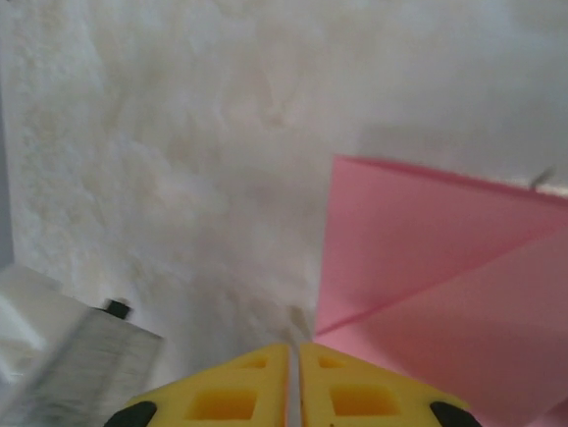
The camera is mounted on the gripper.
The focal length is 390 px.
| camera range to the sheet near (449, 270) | 9 centimeters. |
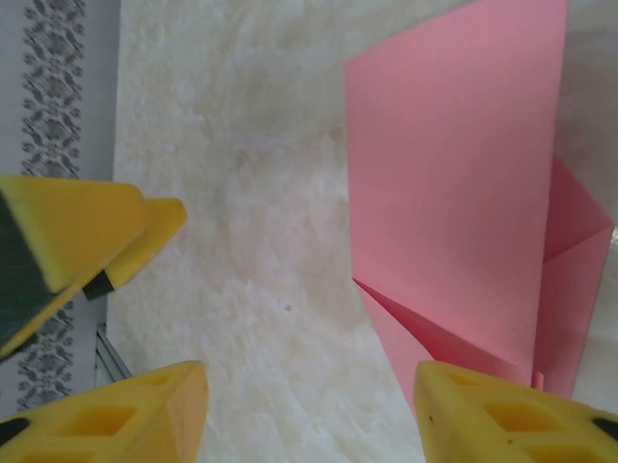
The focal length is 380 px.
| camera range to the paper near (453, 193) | 14 centimeters. |
